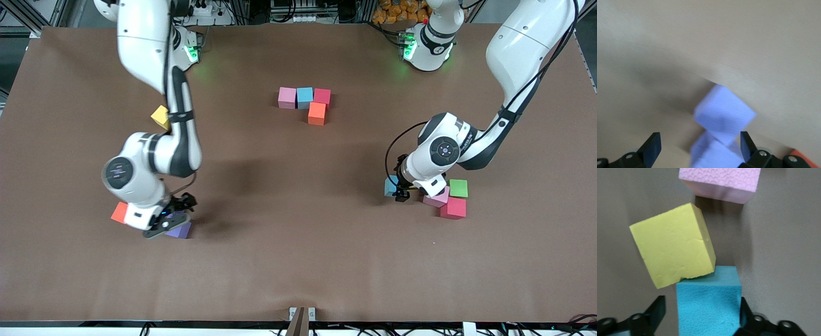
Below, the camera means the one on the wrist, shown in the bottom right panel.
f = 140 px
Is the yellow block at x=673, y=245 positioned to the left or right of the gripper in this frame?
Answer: left
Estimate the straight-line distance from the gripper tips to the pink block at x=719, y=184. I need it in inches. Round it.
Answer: 5
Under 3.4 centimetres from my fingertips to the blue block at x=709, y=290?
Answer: No
